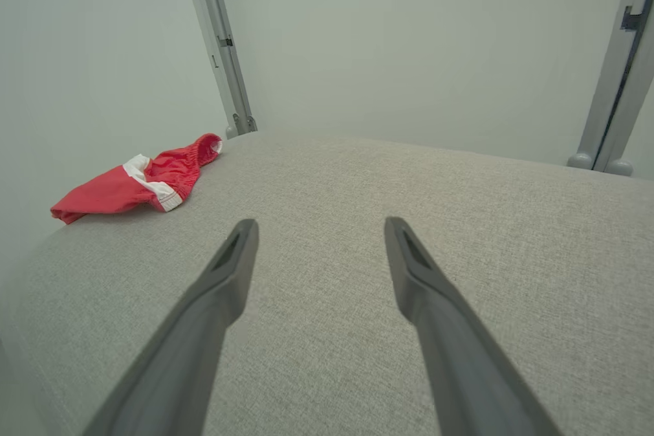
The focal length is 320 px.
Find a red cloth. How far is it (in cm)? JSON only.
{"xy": [141, 185], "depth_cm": 38.4}
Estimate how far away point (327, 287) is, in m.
0.26
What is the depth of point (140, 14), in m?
0.78
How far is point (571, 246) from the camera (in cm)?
25.1
